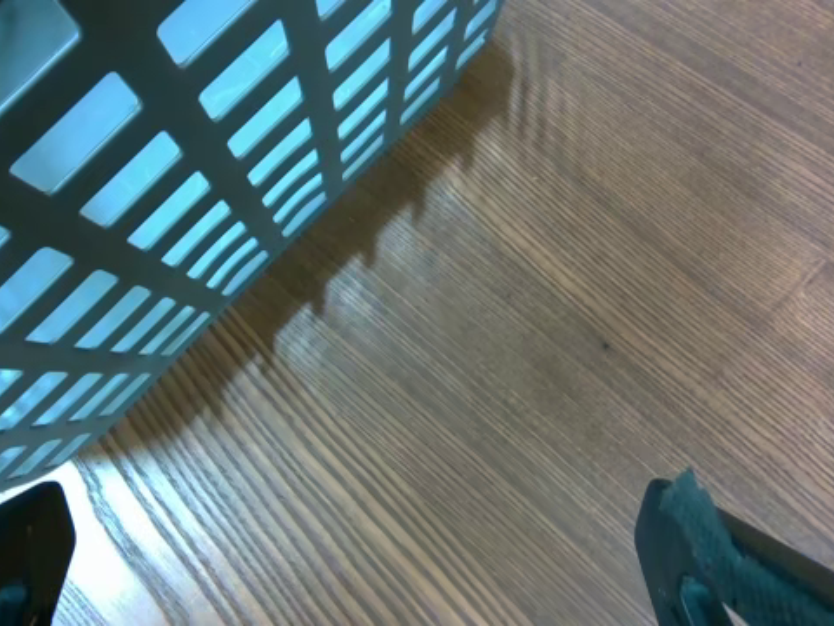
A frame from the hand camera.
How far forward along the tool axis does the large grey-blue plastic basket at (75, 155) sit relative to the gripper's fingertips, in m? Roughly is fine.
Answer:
0.04 metres
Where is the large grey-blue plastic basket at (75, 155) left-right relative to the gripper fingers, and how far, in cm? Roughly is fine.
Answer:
6 centimetres to the left
